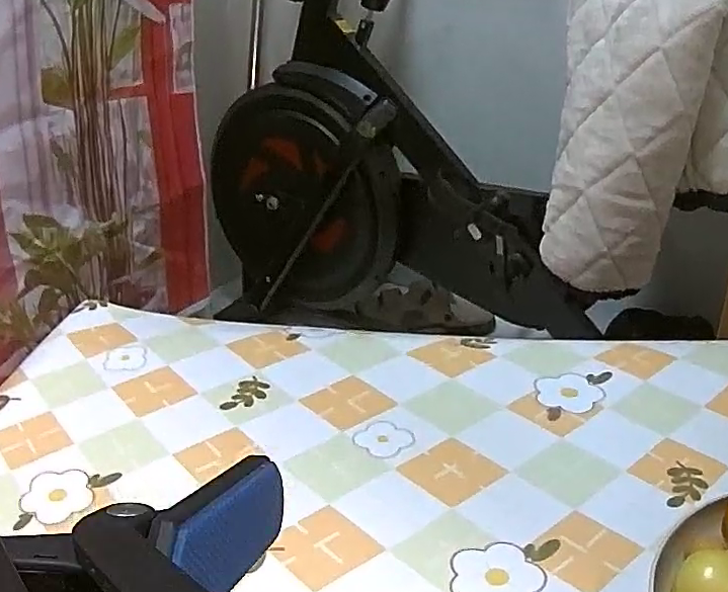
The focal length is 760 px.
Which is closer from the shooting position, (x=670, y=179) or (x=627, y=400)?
(x=627, y=400)

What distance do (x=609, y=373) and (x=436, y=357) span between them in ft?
0.480

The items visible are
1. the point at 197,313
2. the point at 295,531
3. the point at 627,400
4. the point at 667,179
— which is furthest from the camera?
the point at 197,313

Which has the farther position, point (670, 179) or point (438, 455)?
point (670, 179)

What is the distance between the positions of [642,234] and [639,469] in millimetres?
529

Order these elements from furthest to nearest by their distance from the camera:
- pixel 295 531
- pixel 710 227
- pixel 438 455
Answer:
pixel 710 227, pixel 438 455, pixel 295 531

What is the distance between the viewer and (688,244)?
1214 mm

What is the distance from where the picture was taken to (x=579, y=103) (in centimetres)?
96.3

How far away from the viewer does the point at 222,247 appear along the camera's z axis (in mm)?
1709

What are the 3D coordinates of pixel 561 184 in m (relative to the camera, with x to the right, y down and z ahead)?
(0.266, -0.152, 1.000)

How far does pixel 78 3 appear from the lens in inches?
38.66

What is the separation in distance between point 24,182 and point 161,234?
0.291m

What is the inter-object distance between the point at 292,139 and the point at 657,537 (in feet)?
3.795

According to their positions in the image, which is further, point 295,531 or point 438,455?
point 438,455

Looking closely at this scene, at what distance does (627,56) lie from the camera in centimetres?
88.3

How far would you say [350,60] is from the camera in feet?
4.399

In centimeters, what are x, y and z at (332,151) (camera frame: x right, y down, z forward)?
(-6.2, -26.7, 139.5)

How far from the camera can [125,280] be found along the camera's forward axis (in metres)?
1.203

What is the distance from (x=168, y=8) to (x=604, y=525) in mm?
1015

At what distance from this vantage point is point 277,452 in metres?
0.534

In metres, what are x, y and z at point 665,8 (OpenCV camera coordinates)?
(0.361, -0.359, 0.834)

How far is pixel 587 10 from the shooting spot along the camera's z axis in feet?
3.138

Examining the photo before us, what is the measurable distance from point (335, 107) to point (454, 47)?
1.102ft
